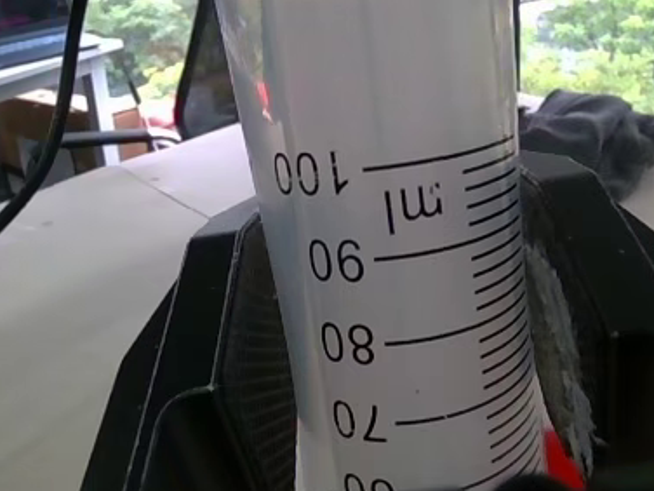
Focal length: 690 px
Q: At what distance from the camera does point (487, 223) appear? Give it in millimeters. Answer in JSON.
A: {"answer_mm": 79}
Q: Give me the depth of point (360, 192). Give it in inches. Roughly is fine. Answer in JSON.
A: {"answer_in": 3}
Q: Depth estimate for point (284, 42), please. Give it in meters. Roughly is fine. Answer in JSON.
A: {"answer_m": 0.07}
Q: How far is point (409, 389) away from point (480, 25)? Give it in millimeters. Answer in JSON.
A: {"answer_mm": 43}
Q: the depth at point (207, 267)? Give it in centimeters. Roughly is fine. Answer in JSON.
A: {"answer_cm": 8}
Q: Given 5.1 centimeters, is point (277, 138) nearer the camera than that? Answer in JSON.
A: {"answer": false}
